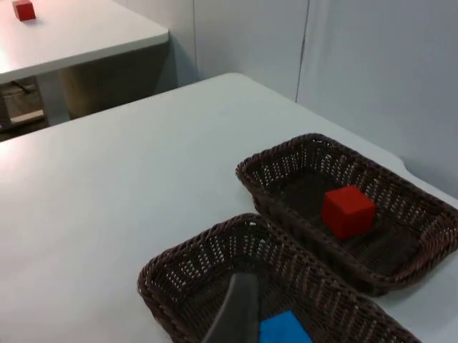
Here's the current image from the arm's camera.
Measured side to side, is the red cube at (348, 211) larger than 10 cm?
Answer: no
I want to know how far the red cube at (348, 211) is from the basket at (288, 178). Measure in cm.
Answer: 15.5 cm
